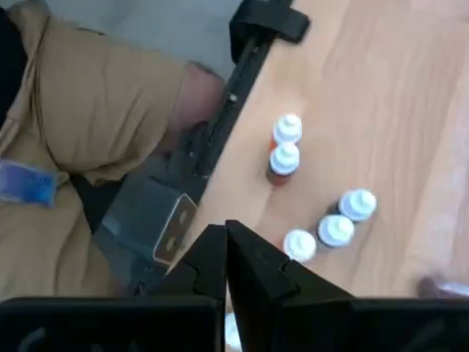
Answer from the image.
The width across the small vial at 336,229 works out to 1.9cm.
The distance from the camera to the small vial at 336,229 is 17.4cm.
